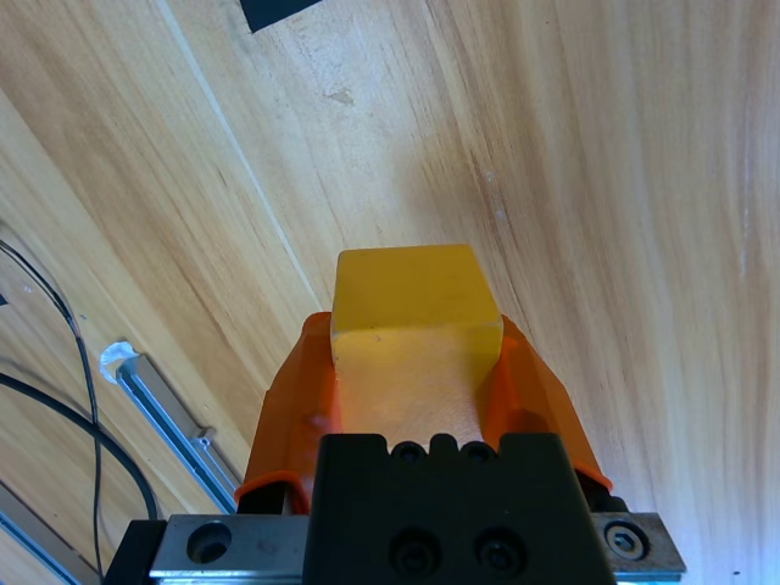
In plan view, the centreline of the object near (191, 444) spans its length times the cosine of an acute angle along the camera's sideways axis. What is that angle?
69 deg.
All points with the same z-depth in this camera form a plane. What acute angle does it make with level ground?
29 deg.
